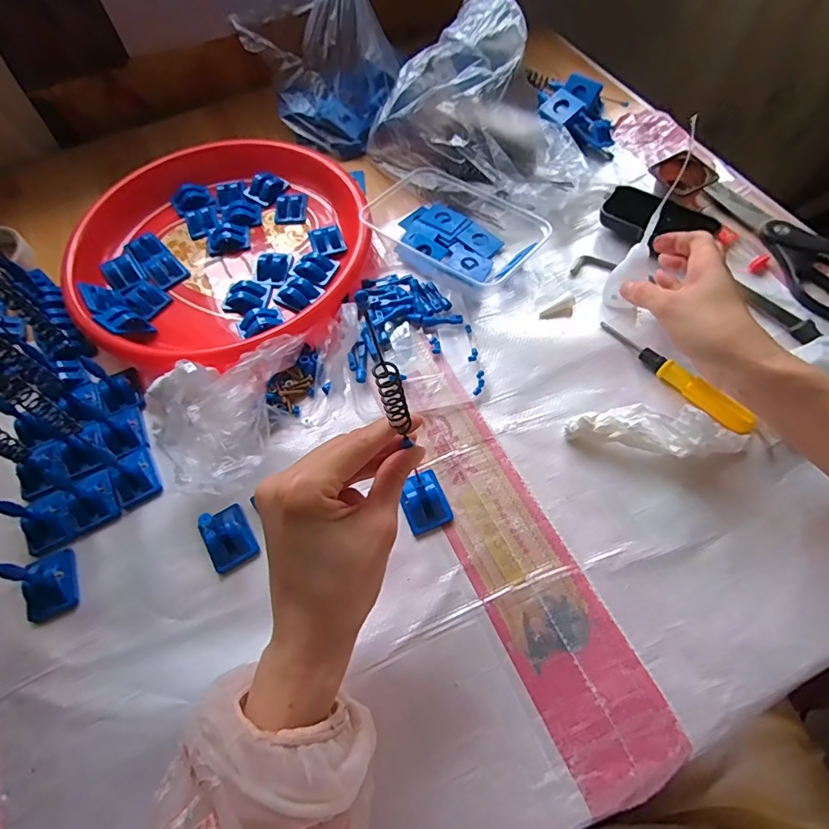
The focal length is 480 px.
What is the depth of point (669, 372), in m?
0.399
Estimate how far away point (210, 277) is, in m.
0.477
